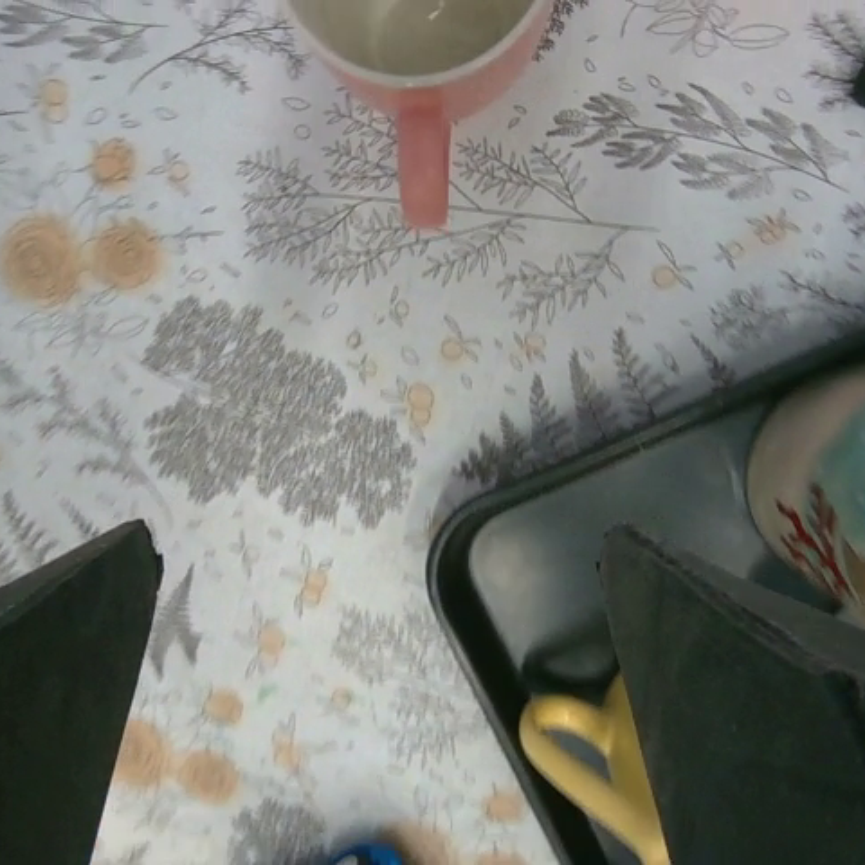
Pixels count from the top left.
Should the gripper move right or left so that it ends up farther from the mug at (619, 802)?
left
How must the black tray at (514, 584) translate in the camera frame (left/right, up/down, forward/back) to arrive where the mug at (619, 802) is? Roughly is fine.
right 1 inch; down 2 inches; back 3 inches
